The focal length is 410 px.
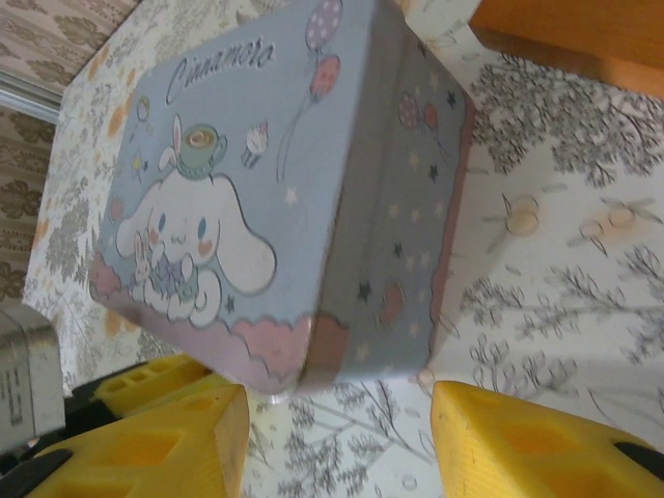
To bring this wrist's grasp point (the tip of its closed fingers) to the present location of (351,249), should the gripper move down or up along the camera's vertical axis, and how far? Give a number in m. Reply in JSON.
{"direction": "up", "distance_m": 0.035}

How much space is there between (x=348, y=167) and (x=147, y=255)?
0.371ft

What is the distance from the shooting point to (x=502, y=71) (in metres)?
0.165

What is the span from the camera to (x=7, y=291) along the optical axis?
2.166ft

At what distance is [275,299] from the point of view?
0.118 m

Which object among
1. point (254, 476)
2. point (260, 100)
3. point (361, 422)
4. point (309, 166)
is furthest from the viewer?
point (254, 476)

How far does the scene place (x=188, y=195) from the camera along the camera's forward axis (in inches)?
6.44

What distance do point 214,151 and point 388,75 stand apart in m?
0.074

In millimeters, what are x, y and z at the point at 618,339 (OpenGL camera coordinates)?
(88, -28, -123)

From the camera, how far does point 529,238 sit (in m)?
0.146

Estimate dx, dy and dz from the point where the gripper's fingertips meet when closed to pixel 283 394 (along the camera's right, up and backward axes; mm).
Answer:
(-15, -3, -14)

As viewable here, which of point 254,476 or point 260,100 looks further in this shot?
point 254,476

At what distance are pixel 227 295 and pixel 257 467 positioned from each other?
13.0 cm

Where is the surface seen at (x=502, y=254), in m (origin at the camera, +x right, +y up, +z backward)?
(0.063, -0.002, -0.152)

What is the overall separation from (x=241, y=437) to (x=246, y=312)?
0.043m

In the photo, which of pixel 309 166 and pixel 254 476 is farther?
pixel 254 476

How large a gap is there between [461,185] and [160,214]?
0.130m

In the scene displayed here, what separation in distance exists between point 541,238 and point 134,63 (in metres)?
0.494

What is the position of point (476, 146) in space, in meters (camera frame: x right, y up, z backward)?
(0.058, 0.042, -0.166)

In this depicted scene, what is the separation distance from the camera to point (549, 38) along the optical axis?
13.7cm

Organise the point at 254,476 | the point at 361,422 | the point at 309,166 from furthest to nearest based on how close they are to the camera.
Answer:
the point at 254,476
the point at 361,422
the point at 309,166

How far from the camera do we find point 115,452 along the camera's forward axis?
0.219 ft

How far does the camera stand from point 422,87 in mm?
133

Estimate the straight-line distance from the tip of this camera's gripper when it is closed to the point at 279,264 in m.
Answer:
0.044

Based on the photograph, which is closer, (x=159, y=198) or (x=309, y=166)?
(x=309, y=166)

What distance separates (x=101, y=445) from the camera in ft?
0.218

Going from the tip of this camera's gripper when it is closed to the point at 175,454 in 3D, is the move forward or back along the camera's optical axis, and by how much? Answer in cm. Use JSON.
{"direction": "back", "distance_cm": 2.9}
